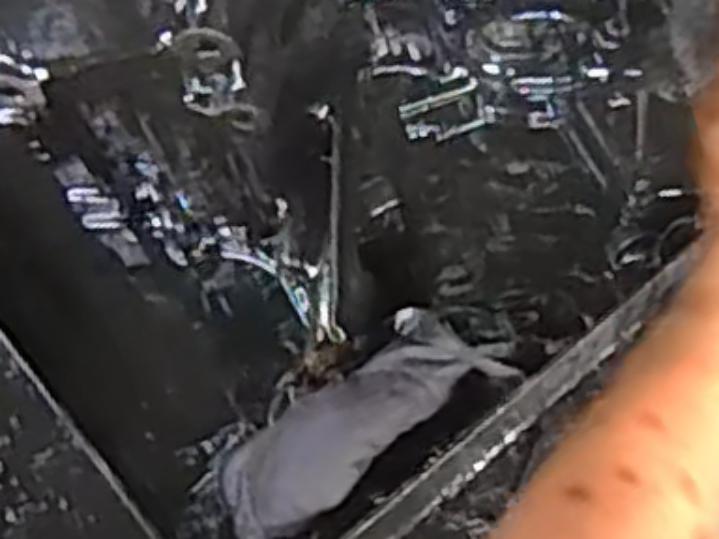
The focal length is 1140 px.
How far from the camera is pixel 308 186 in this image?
1.979ft

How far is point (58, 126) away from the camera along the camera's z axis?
598 mm

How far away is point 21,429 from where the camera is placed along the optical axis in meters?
0.61

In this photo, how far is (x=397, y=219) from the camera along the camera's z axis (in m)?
0.62

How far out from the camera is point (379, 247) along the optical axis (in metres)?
0.62

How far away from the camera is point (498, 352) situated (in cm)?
53.2

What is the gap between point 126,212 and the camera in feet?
2.06

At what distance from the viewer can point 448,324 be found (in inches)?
21.08

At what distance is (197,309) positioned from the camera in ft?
2.49
